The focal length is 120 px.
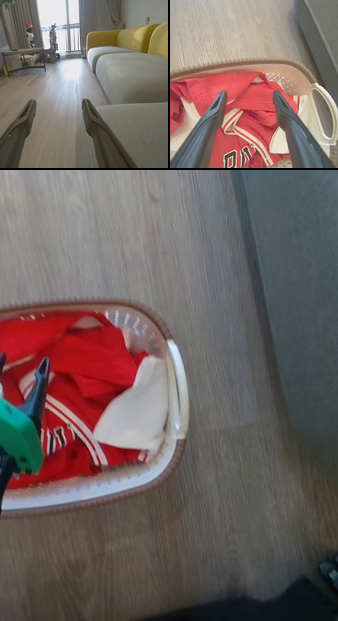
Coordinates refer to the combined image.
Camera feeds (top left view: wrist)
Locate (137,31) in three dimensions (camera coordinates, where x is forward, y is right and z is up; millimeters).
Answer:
(1759, 716, 711)

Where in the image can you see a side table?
(23,51)

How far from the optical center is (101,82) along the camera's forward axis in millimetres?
1259

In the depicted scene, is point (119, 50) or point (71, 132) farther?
point (119, 50)

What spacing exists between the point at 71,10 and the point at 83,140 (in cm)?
381.7

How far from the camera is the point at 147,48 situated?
1625 millimetres

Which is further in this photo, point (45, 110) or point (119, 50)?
point (119, 50)

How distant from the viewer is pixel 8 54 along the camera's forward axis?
183.1 cm

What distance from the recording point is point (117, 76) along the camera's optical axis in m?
0.837

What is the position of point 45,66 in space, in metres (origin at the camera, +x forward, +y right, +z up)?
(2.690, -0.914, 0.426)

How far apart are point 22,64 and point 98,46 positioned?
1791 millimetres

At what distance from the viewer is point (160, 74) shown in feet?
2.258

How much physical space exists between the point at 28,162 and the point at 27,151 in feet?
0.219

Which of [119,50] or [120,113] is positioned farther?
[119,50]

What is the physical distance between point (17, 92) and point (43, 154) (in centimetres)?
100.1

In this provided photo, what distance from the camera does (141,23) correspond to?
7.589 feet

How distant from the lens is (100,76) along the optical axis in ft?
4.378

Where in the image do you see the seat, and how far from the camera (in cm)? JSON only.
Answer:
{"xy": [154, 130], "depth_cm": 29.6}

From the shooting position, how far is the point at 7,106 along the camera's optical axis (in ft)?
3.344
